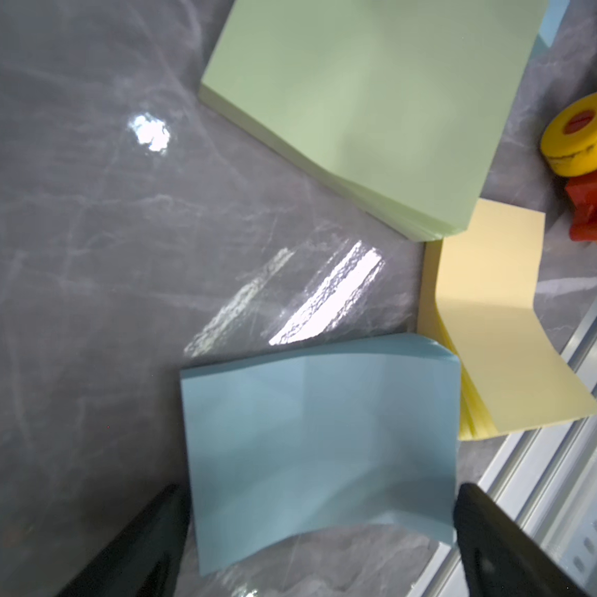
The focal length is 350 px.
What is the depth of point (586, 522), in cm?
19.8
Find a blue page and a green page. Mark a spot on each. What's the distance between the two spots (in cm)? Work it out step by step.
Blue page: pixel (322, 433), depth ≈ 9.9 cm
Green page: pixel (374, 89), depth ≈ 9.5 cm
Gap across the image ≈ 9.0 cm
Depth gap = 9.9 - 9.5 = 0.4 cm
Distance = sqrt(gap across the image^2 + depth gap^2) = sqrt(9.0^2 + 0.4^2) = 9.0 cm
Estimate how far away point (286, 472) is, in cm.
9.9
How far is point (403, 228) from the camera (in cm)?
10.8
